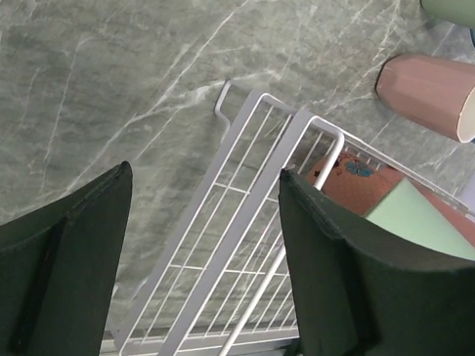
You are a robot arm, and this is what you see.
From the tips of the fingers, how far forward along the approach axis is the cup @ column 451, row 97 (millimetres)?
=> 195 millimetres ahead.
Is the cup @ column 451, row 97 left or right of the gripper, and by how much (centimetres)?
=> It comes to 24.0 centimetres to the right.
